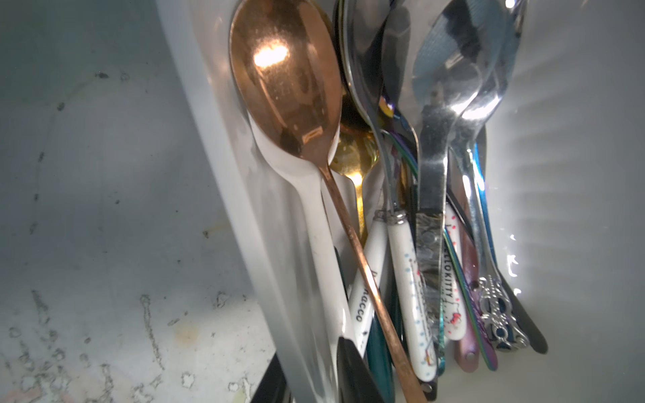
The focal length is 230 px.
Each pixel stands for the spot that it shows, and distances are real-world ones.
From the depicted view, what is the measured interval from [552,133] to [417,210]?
0.275ft

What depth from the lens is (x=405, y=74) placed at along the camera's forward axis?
0.10 meters

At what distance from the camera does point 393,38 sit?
0.10 metres

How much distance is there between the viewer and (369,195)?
119 mm

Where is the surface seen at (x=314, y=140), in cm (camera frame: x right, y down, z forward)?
(-0.1, -2.7, 9.3)

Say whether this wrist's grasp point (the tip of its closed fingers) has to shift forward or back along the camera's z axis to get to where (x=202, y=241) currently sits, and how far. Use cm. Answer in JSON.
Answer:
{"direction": "forward", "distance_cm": 2.1}

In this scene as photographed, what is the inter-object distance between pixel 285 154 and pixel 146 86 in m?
0.07

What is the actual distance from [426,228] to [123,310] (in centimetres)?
15.5

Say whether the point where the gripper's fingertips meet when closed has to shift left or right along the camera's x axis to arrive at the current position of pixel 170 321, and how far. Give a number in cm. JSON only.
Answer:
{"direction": "left", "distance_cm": 7.8}

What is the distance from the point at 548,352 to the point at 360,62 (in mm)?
188

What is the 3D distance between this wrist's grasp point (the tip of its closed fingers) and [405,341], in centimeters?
5.1

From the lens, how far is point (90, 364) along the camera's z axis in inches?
4.54

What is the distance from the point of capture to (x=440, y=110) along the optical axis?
9.7 cm

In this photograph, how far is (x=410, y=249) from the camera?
10.5cm

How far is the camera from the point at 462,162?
0.10 meters

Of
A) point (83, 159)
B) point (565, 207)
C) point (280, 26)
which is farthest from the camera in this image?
point (565, 207)

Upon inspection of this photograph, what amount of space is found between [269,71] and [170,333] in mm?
130

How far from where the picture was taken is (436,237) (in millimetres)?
107

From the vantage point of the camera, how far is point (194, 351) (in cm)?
12.4

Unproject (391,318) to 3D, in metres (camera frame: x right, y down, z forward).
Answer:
(0.038, 0.052, 0.115)

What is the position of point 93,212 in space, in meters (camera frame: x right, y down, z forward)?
(-0.105, 0.001, 0.105)

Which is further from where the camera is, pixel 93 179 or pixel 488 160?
pixel 488 160

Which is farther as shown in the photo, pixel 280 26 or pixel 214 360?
pixel 214 360

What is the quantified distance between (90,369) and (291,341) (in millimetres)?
128

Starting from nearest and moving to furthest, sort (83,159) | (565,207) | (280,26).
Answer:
(280,26) < (83,159) < (565,207)

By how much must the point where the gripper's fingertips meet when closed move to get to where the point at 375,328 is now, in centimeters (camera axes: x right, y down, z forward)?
(2.9, 0.5, 1.8)

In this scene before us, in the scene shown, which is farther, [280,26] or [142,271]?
[142,271]
